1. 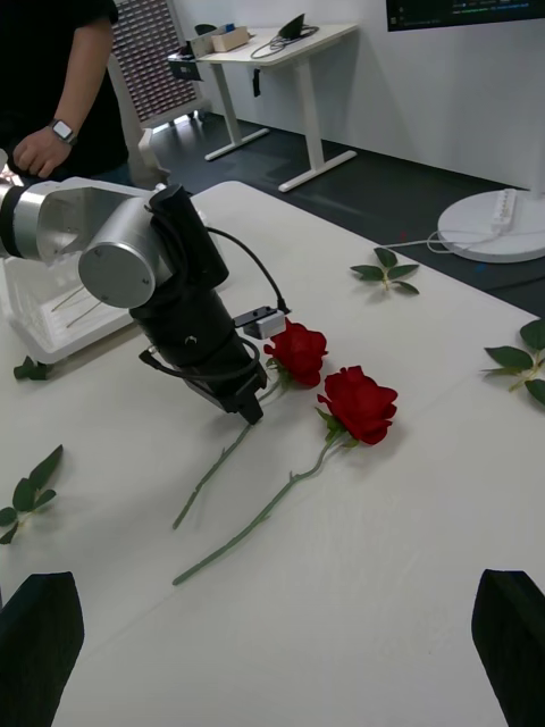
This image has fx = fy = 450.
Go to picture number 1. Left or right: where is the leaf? right
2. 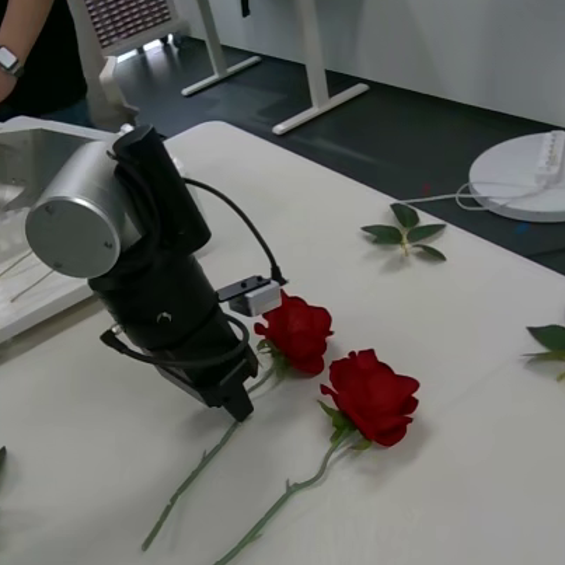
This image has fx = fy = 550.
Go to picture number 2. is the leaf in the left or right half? right
